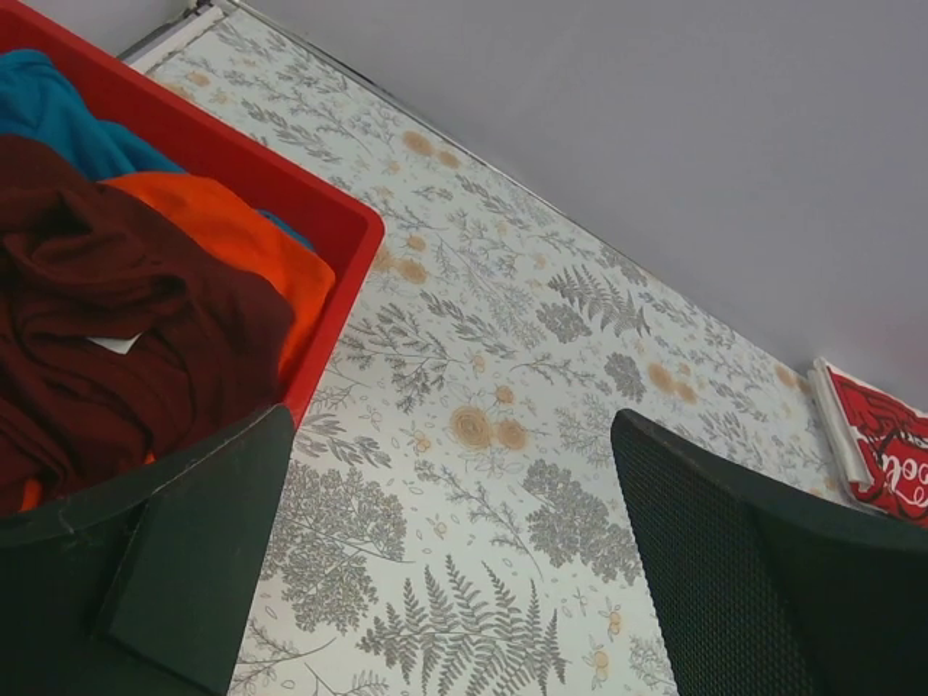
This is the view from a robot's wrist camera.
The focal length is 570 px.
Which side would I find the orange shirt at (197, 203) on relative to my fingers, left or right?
left

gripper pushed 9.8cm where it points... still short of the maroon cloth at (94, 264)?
yes

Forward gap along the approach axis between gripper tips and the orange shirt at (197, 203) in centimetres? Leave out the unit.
24.2

